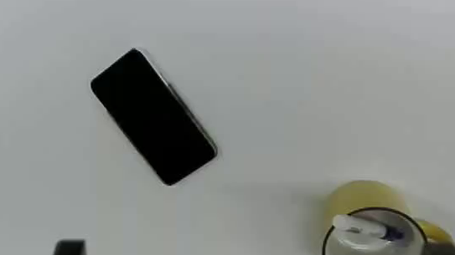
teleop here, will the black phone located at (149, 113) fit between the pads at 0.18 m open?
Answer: Yes
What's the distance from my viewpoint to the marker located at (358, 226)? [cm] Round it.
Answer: 58 cm
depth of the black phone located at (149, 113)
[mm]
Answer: 667 mm
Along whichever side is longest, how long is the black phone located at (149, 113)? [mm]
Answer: 148 mm
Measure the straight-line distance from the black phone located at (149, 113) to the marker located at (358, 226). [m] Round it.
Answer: 0.24 m
